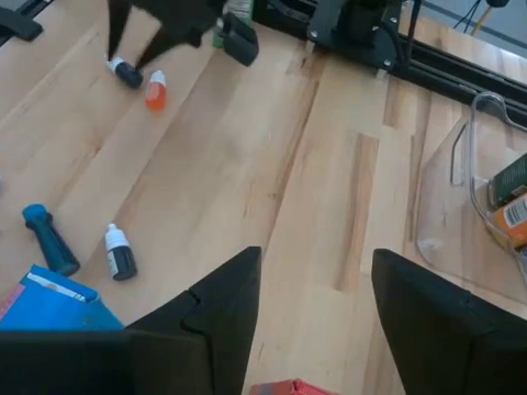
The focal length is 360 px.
What is the distance that the fingertips are from the blue bottle seen at x=46, y=237 in millimeters? Roughly is fine. Answer: I estimate 265 mm.
